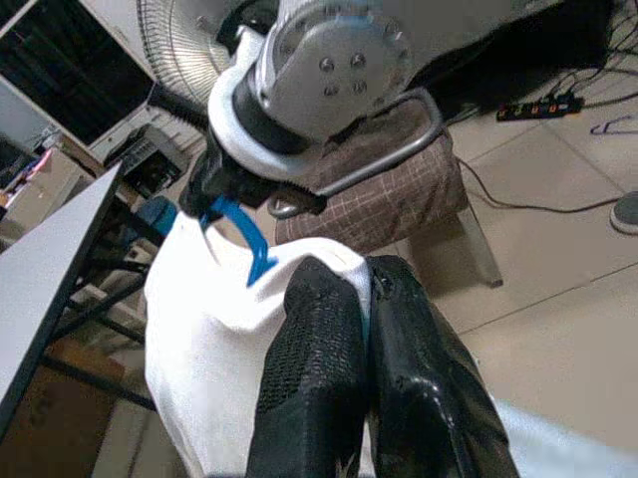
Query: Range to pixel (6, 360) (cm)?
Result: 53.5 cm
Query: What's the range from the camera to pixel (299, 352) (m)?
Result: 0.062 m
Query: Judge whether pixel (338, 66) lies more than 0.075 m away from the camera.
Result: yep
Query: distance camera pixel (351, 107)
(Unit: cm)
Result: 16.5 cm
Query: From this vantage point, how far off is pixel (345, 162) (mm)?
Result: 895 mm
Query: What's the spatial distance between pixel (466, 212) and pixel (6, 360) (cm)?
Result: 80.9 cm
